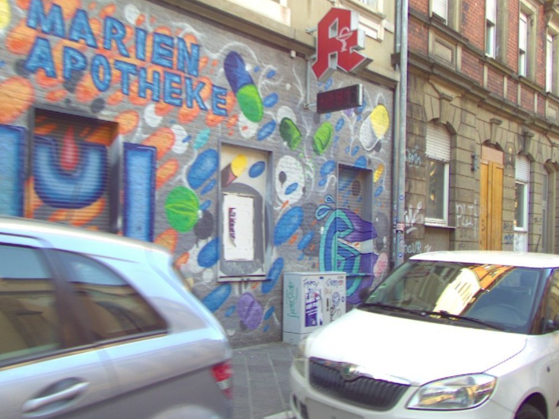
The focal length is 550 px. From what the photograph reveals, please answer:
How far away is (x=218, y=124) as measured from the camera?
714 cm

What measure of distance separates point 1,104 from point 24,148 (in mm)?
441

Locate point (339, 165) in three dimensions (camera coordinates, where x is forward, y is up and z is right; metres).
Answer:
(9.17, 0.66, 0.92)

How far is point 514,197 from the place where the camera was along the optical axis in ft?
48.9

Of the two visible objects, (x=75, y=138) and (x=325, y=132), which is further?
(x=325, y=132)

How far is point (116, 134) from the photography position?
604 centimetres

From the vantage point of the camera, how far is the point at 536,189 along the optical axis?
53.1 ft

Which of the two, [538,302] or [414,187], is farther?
[414,187]

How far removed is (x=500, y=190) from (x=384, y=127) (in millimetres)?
5330

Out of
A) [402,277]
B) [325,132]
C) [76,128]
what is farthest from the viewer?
[325,132]

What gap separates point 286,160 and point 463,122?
226 inches

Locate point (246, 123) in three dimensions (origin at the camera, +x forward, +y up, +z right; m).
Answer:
(7.58, 1.12, -0.47)

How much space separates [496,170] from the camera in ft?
46.1

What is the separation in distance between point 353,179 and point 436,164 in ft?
11.3

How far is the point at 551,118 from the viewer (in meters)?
16.3

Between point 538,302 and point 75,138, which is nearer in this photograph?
point 538,302

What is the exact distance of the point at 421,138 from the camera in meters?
11.0

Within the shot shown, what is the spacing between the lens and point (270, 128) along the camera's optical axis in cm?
791

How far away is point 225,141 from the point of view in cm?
737

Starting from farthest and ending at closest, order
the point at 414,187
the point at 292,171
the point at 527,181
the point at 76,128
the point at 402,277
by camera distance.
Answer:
the point at 527,181 > the point at 414,187 > the point at 292,171 > the point at 76,128 > the point at 402,277

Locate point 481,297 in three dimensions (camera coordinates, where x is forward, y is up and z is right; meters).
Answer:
(5.53, -0.81, 1.85)

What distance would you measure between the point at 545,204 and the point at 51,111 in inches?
572

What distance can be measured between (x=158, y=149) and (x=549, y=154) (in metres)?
13.6
